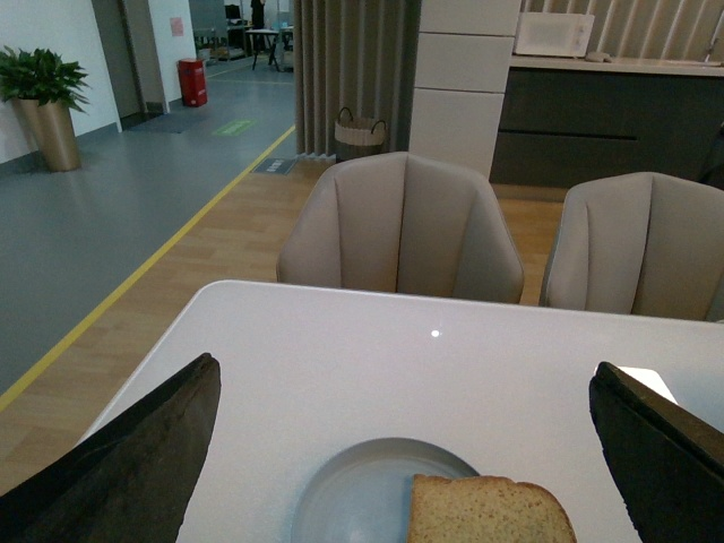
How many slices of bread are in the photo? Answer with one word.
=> One
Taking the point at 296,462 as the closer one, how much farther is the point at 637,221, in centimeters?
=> 38.4 cm
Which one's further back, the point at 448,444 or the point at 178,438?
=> The point at 448,444
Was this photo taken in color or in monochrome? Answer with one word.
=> Color
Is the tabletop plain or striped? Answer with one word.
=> Plain
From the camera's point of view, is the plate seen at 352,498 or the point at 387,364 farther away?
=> The point at 387,364
